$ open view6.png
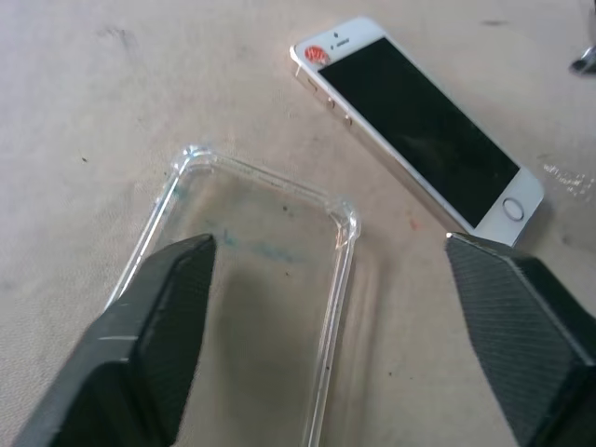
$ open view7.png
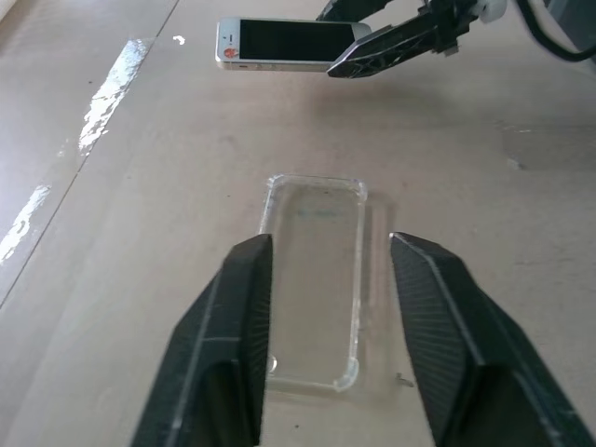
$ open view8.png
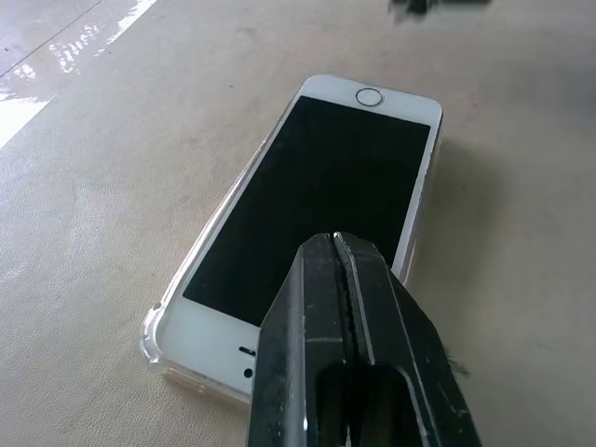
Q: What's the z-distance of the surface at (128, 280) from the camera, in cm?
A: 12.4
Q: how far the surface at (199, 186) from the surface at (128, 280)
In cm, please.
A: 4.6
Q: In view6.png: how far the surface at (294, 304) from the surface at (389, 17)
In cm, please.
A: 16.9
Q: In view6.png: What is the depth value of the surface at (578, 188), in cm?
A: 18.6
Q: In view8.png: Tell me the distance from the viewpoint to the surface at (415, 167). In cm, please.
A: 13.1
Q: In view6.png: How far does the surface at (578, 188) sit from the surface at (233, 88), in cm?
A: 17.8
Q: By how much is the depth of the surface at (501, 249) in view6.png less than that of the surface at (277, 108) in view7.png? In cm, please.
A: 21.4
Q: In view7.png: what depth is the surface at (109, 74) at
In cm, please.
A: 33.0
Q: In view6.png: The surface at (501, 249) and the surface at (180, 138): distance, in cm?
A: 10.6
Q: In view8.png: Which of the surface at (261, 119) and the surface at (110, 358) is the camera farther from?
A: surface at (261, 119)
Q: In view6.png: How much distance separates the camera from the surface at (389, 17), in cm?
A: 19.9
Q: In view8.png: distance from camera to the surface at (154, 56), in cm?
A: 19.9
